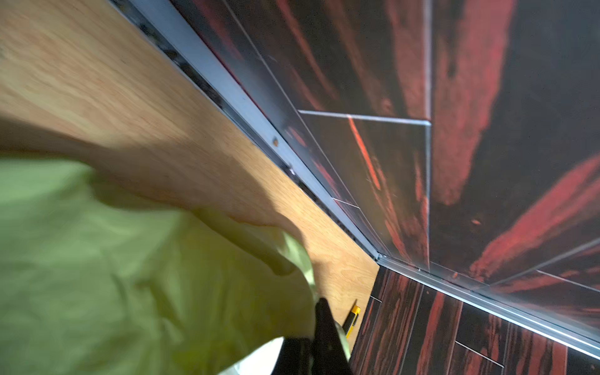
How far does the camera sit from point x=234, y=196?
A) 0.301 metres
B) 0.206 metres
B) 0.206 metres

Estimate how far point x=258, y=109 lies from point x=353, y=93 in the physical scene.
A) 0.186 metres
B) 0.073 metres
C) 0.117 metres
C) 0.117 metres

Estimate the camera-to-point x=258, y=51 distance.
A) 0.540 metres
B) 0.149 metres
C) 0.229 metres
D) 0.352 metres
B) 0.149 metres

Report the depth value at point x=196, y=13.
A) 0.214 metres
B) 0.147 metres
B) 0.147 metres

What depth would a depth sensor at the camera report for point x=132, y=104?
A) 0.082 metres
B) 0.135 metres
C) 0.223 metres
B) 0.135 metres

